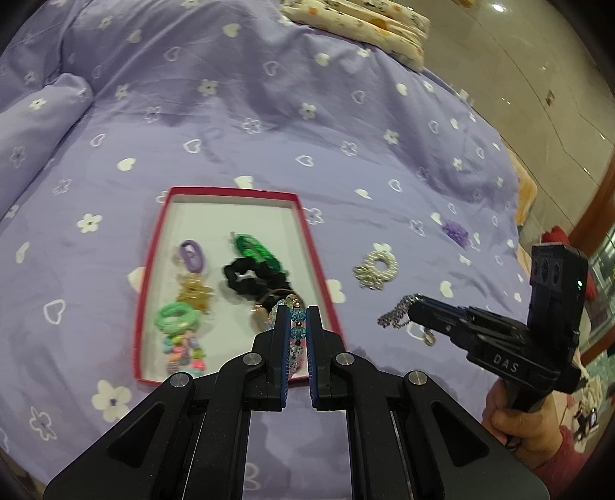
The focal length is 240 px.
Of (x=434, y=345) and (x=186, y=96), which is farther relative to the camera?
(x=186, y=96)

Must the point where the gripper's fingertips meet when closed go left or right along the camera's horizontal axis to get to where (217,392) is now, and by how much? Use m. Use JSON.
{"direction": "left", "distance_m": 0.024}

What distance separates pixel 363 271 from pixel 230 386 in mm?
312

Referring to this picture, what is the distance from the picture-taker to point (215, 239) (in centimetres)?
31.9

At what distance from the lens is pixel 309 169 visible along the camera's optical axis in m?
0.474

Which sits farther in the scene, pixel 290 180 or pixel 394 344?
pixel 290 180

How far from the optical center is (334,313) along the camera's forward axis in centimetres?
25.9

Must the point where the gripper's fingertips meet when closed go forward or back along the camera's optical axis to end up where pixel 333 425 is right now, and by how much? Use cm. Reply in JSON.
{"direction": "forward", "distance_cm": 4.3}

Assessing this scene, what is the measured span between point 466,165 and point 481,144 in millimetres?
142

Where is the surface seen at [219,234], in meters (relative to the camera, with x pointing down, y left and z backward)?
(-0.027, 0.110, -0.327)

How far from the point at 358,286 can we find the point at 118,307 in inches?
12.39

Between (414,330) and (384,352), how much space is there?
6.9 cm

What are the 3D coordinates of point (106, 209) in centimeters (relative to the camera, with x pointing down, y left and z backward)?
(-6.9, 30.0, -28.2)

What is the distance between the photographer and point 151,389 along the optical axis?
17.0 cm

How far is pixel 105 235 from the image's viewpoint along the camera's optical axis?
0.841ft

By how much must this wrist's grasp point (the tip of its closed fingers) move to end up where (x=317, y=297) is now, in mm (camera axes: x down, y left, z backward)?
(22, -27, -166)

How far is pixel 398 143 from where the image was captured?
1.857 feet

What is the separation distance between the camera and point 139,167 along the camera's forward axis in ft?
1.156

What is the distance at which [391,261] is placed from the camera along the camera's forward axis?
1.221 ft

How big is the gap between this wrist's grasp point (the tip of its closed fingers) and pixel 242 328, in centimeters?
14.0

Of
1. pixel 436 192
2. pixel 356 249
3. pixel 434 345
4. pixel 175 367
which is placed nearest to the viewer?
pixel 175 367

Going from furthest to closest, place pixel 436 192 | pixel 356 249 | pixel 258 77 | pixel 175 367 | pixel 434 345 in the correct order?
pixel 436 192 > pixel 258 77 > pixel 356 249 > pixel 434 345 > pixel 175 367

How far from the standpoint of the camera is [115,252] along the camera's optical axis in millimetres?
249

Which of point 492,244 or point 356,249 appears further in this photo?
point 492,244

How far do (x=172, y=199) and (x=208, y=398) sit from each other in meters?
0.345

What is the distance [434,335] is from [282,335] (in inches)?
12.03

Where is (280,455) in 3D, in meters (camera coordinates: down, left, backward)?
(0.170, 0.014, -0.144)
